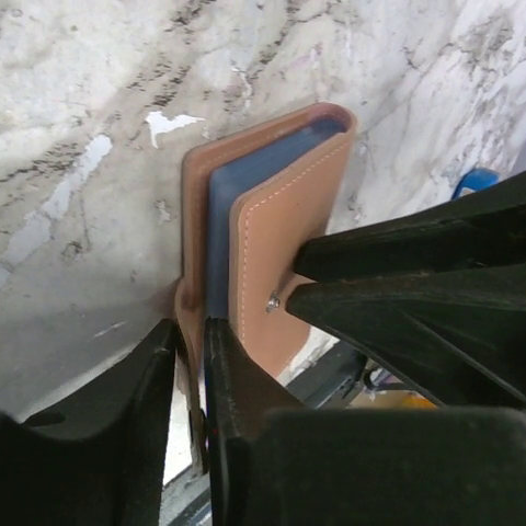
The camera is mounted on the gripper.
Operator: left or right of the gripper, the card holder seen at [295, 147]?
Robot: Right.
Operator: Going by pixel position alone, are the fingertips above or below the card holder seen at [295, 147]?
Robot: Below.
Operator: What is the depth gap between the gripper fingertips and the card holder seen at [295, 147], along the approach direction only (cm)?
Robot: 4.7 centimetres.
